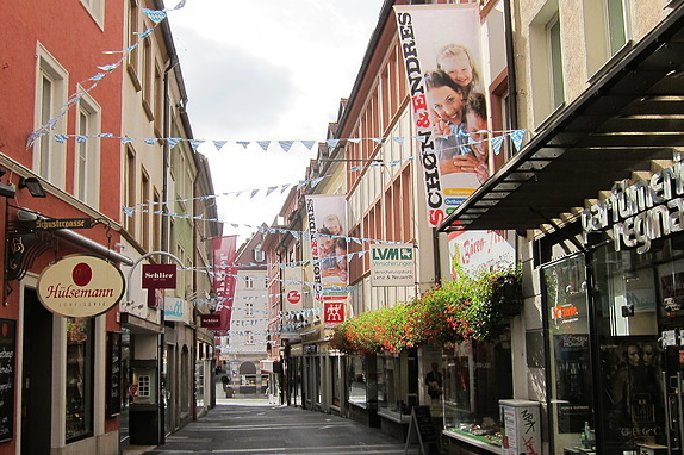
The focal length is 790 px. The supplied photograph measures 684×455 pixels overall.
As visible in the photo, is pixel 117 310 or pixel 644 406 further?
pixel 117 310

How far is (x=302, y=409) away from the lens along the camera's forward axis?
44.4m

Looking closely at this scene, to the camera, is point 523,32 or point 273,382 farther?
point 273,382

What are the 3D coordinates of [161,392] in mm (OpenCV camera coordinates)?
(-4578, 4186, 19814)

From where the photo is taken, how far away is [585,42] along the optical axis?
10.2 m

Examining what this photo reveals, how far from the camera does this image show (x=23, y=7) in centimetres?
1046

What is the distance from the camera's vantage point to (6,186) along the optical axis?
9403 millimetres

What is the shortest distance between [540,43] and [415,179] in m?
8.12

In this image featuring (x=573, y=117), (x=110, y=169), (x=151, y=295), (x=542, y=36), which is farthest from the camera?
(x=151, y=295)

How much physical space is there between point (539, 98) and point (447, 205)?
2.73 m

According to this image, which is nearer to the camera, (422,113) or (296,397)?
(422,113)

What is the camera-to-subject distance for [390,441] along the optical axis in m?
20.7

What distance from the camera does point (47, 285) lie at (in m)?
9.64

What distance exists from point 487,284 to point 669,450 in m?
4.53

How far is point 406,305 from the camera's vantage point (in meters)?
16.9

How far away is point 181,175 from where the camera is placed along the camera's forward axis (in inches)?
1196

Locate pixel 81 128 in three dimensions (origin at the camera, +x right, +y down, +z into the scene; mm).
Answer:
(-4489, -1715, 13565)

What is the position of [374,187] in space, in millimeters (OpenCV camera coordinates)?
(1093, -1333, 26718)

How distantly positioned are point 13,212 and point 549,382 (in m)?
7.51

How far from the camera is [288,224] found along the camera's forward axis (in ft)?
182

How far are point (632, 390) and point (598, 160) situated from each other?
2767mm

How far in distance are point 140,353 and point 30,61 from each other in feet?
38.1

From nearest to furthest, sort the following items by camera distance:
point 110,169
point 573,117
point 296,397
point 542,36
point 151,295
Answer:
1. point 573,117
2. point 542,36
3. point 110,169
4. point 151,295
5. point 296,397
